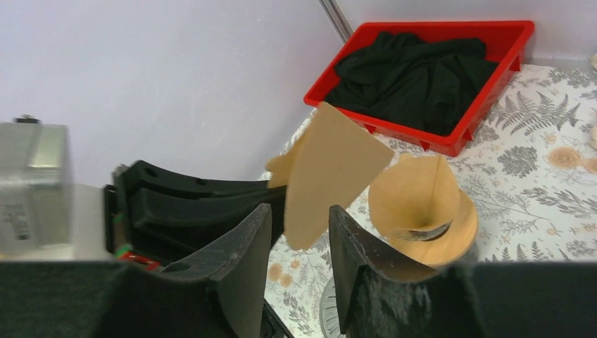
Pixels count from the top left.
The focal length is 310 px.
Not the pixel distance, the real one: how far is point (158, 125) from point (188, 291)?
763 mm
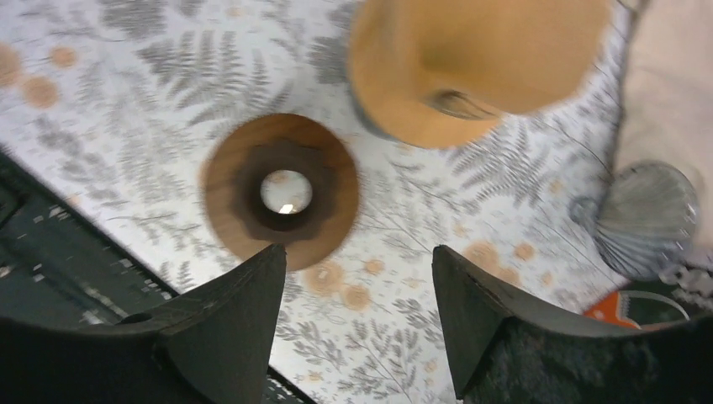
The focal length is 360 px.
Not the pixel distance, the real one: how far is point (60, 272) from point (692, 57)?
680 mm
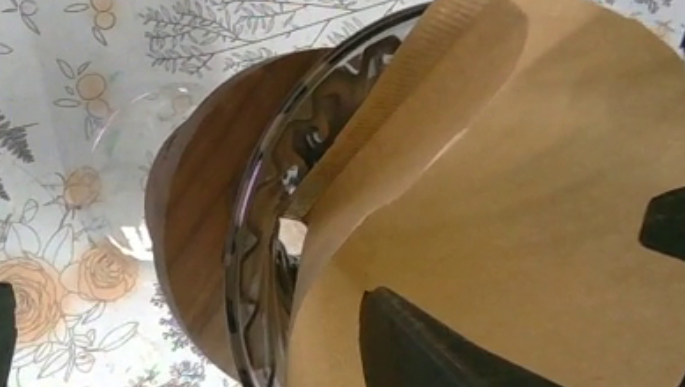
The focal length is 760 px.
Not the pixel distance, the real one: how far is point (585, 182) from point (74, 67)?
221 mm
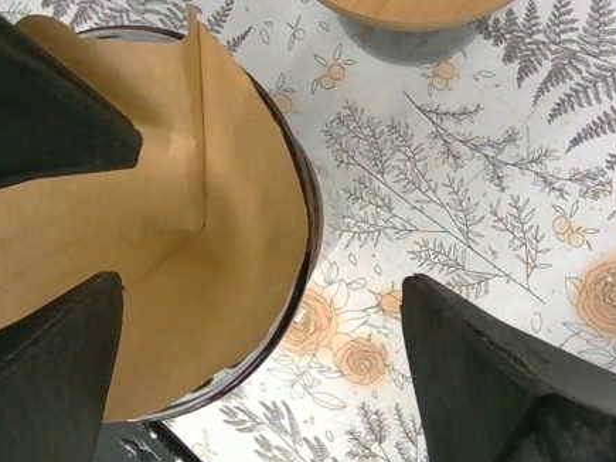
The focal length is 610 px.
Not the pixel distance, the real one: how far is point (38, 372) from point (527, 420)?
71 mm
